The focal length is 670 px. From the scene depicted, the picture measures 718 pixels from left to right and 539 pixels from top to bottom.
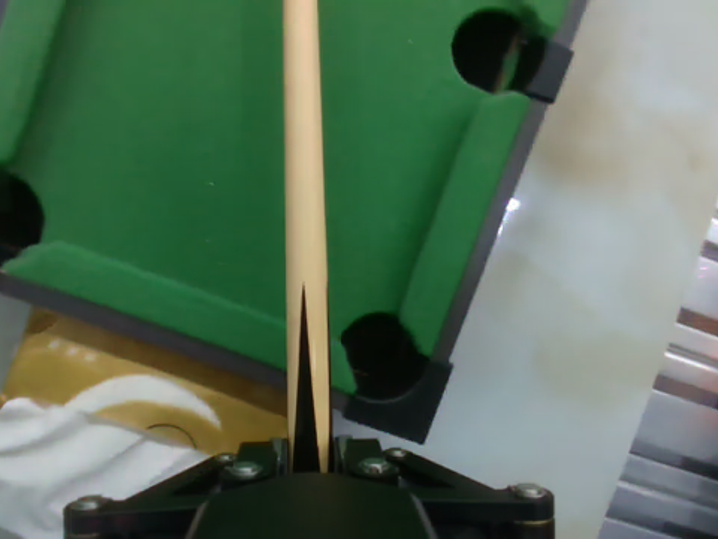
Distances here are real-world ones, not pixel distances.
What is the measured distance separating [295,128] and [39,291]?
0.486ft

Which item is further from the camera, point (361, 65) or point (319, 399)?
point (361, 65)

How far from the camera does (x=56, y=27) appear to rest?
0.865ft

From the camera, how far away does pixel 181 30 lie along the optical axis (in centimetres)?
28.4

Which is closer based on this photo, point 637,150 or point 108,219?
point 108,219

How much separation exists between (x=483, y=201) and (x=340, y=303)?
0.255 ft

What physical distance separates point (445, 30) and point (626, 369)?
21.8cm

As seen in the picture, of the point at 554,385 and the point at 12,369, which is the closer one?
the point at 12,369

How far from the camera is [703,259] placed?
394 mm

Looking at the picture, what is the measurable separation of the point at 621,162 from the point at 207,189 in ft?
0.747

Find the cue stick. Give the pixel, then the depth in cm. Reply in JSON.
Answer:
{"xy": [304, 178], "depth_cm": 18.8}

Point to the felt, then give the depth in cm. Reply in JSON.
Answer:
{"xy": [169, 150], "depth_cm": 28.9}

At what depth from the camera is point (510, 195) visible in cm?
29.7

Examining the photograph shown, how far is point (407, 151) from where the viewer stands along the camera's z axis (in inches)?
12.00

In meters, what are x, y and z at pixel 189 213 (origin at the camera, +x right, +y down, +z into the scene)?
(-0.075, -0.025, 0.293)

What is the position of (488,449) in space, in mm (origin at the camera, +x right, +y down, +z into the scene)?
(73, 102, 388)

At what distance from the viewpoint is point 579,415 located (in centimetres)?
39.4

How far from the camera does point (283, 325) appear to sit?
0.971ft

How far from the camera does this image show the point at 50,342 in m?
0.292
